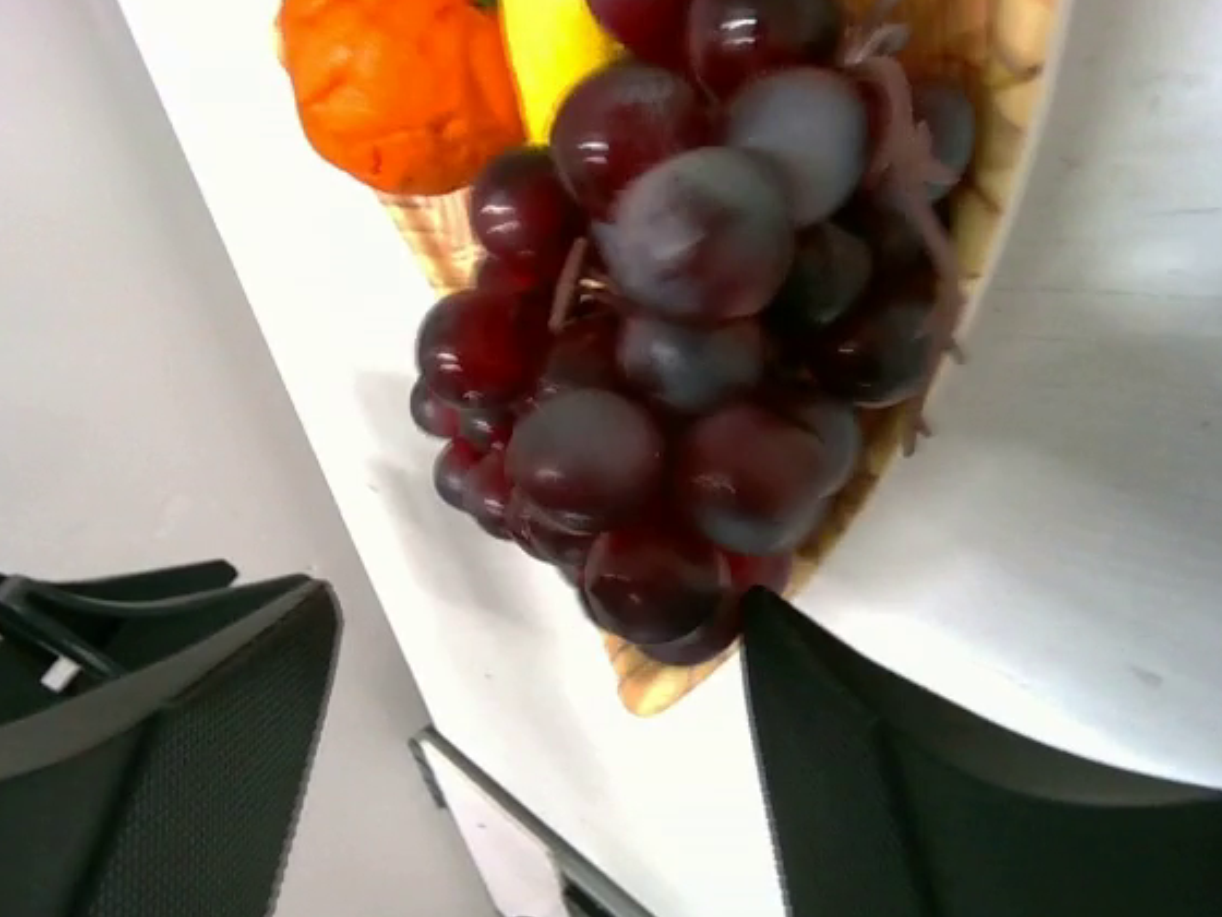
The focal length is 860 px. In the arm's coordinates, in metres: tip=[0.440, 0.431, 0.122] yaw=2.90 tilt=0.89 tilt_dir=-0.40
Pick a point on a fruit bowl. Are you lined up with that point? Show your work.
Fruit bowl: at (978, 18)
Spot straight below the gripper: (879, 386)
Offset right in the image ≈ 0.016 m
Offset up in the image ≈ 0.084 m
Image right, in the arm's axes = (cos(yaw), sin(yaw)) = (cos(2.90), sin(2.90)) = (-0.971, 0.239)
Image up, in the arm's axes = (-sin(yaw), cos(yaw)) = (-0.239, -0.971)
Move = offset right * image right + offset up * image up = 0.016 * (-0.971, 0.239) + 0.084 * (-0.239, -0.971) = (-0.036, -0.078) m
New position = tip + move = (0.440, 0.431) + (-0.036, -0.078) = (0.404, 0.353) m
Length of the move = sqrt((-0.036)^2 + (-0.078)^2) = 0.086 m
Lined up (within 0.02 m)? 0.086 >= 0.02, so no
